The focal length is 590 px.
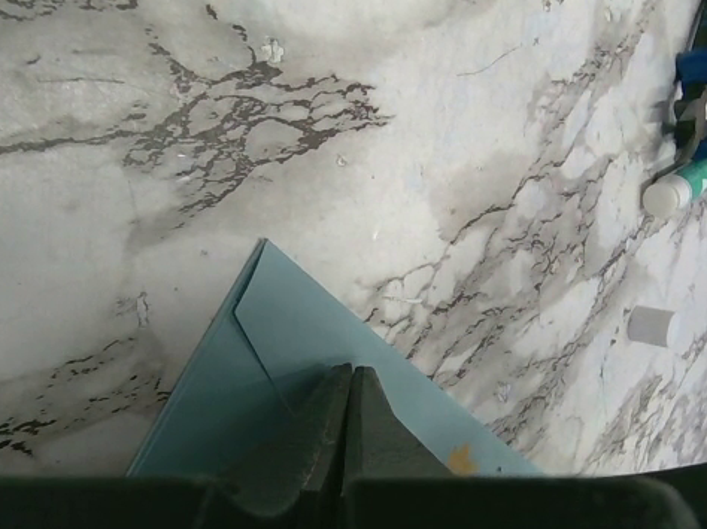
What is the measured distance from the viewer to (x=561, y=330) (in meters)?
0.246

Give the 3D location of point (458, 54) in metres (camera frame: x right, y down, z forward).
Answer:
(0.030, -0.060, 0.171)

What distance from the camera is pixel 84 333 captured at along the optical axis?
0.105 metres

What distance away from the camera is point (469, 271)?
0.190 meters

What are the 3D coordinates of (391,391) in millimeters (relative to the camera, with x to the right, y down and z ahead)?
(11, 37, 167)

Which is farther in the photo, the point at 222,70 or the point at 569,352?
the point at 569,352

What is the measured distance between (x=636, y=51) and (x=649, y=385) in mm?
199

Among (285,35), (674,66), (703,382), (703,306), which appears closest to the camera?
(285,35)

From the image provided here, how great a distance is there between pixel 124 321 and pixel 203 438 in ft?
0.105

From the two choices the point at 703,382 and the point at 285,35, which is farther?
the point at 703,382

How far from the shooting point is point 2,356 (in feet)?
0.315

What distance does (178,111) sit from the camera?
0.113 metres

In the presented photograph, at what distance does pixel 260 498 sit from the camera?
6.7 cm

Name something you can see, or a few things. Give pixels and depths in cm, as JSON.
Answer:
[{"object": "small white block", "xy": [652, 325], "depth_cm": 30.0}, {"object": "white-green tube", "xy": [679, 191], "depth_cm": 28.3}]

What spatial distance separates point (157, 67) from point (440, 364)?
0.391 ft

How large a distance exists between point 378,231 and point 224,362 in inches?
2.16

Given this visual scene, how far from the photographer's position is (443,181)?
174mm

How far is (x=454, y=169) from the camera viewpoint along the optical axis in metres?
0.176
